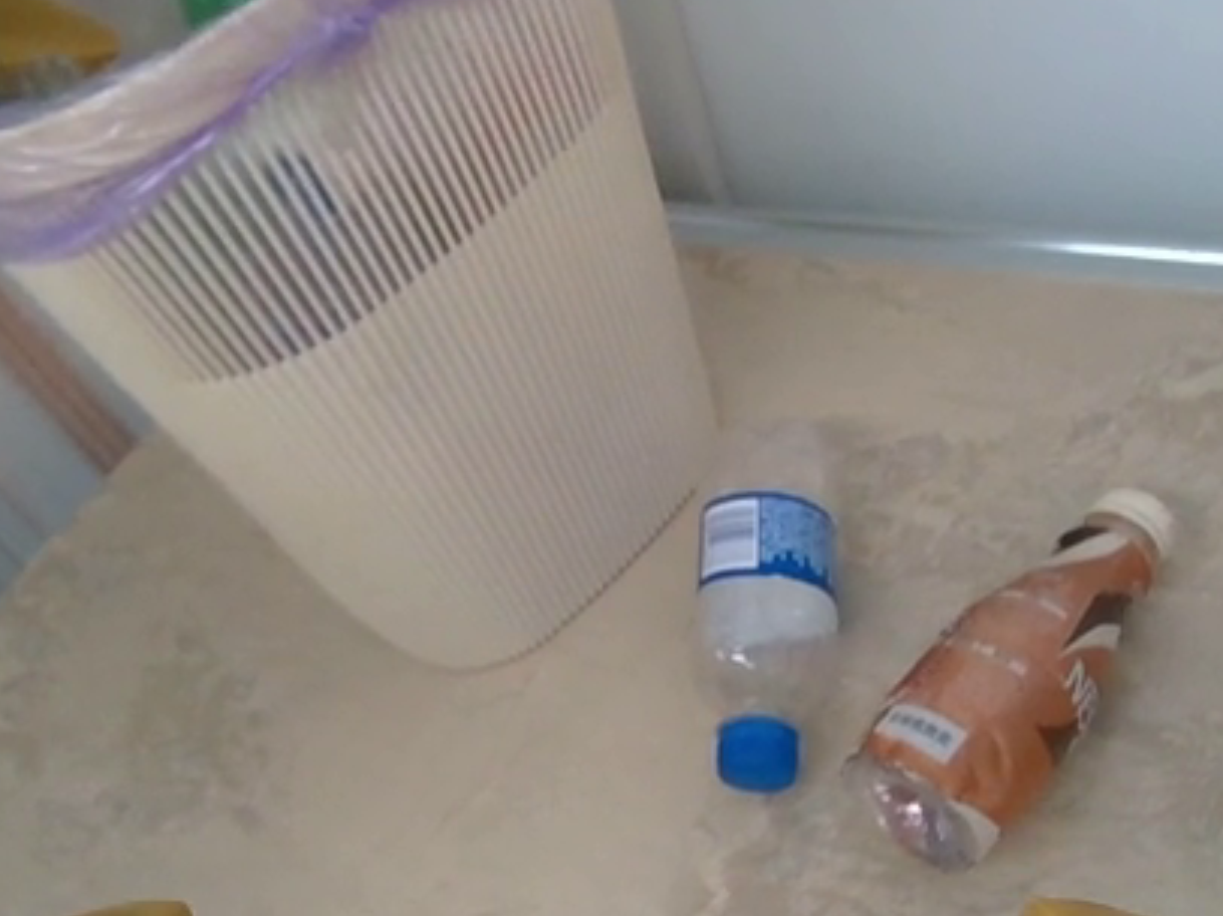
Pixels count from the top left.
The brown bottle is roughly 6 cm across.
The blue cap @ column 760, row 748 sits 43 cm from the camera.
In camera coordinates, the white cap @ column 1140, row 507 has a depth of 45 cm.
